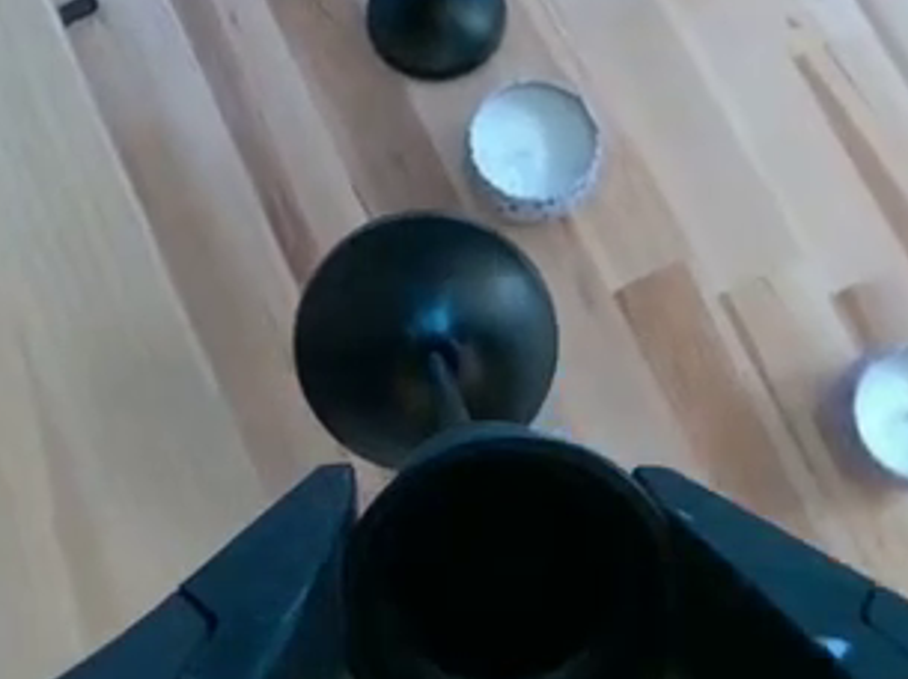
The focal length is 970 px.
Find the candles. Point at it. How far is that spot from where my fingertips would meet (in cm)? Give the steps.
Where the fingertips would meet: pixel (511, 499), depth ~ 10.9 cm
Candles: pixel (534, 147), depth ~ 44.2 cm
Ahead = object depth - fingertip depth = 44.2 - 10.9 = 33.3 cm
Right of the fingertips ~ 4.3 cm
Down from the fingertips ~ -10.4 cm
Distance = sqrt(ahead**2 + right**2 + down**2) = sqrt(33.3**2 + 4.3**2 + (-10.4)**2) = 35.2 cm
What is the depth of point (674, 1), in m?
0.485
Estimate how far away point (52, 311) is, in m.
0.307
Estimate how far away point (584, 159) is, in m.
0.438
